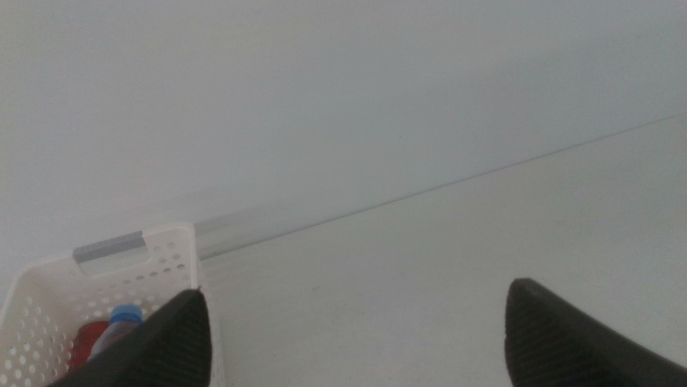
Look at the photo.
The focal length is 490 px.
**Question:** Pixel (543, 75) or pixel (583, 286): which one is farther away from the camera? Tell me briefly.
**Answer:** pixel (543, 75)

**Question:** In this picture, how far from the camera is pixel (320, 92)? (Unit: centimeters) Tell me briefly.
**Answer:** Looks like 59.3 cm.

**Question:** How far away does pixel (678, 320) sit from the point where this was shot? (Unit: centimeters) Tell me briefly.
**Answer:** Looks like 51.1 cm.

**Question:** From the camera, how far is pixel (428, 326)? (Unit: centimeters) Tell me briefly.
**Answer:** Maybe 55.0 cm.

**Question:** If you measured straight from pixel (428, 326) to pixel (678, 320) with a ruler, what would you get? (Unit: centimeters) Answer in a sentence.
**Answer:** The distance is about 25.9 cm.

